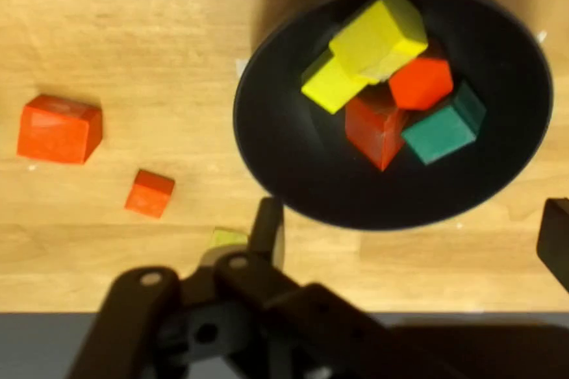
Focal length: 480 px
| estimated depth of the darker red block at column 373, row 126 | 0.297 m. |
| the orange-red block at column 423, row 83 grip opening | 0.036 m. |
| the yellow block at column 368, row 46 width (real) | 0.051 m. |
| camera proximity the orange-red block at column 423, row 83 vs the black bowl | The orange-red block. |
